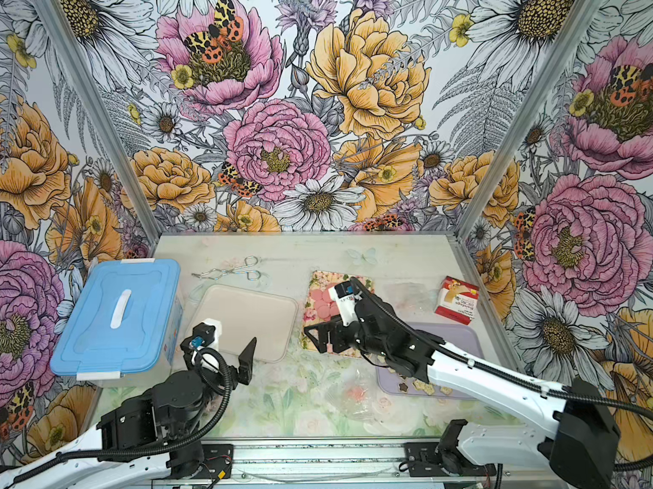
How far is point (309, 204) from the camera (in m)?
1.186
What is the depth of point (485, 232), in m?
1.137
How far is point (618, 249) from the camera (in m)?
0.674
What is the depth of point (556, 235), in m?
0.832
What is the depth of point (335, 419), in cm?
82.0
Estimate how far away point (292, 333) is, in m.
0.959
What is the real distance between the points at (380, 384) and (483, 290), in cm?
56.3
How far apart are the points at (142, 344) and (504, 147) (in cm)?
116.1
